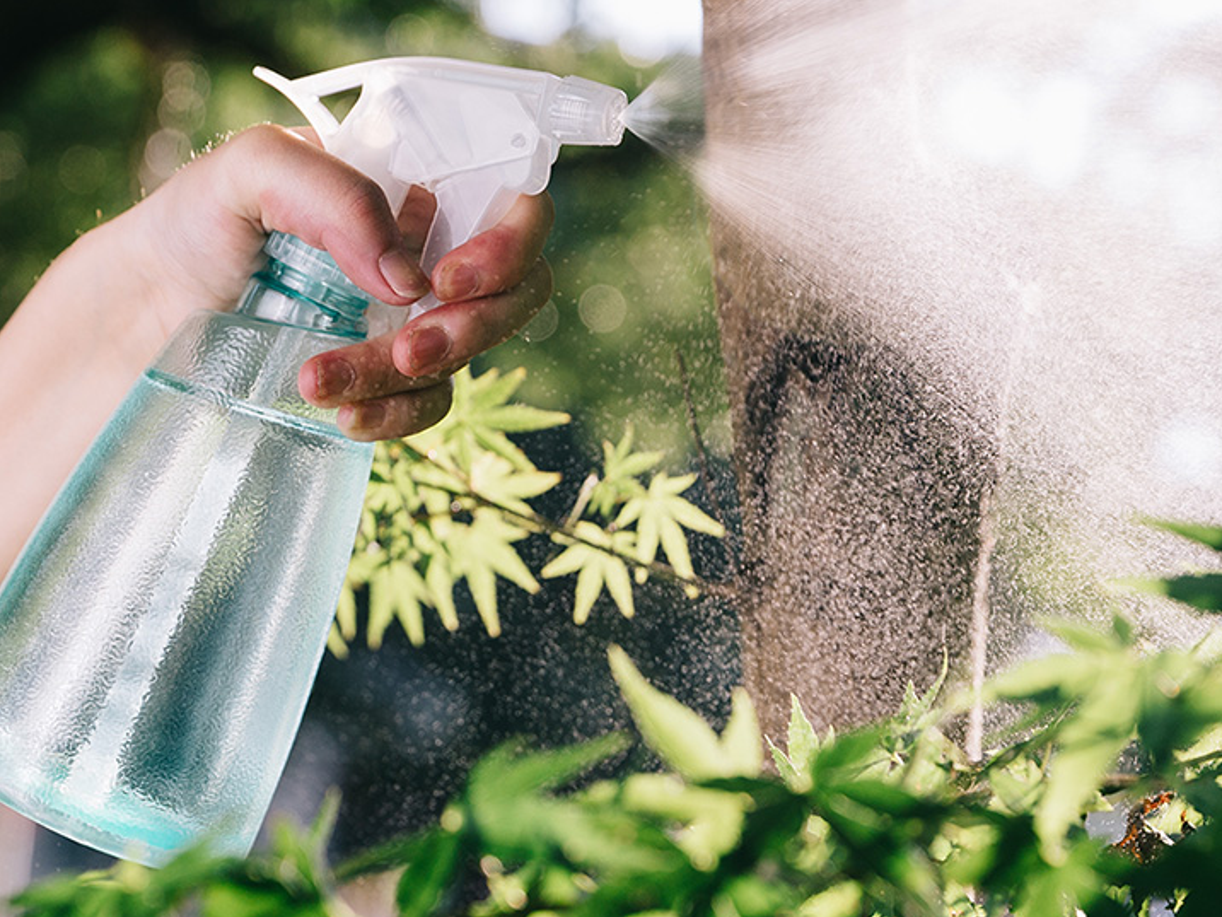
Report the longest visible dimension of the spray bottle at <231, 502>. Report lengths in cm. At full length, the spray bottle at <231, 502> measures close to 24.1cm.
How long would the white plastic part at <454, 132> be if I held it up to a ruler (cm)? The longest visible dimension of the white plastic part at <454, 132> is 10.0cm.
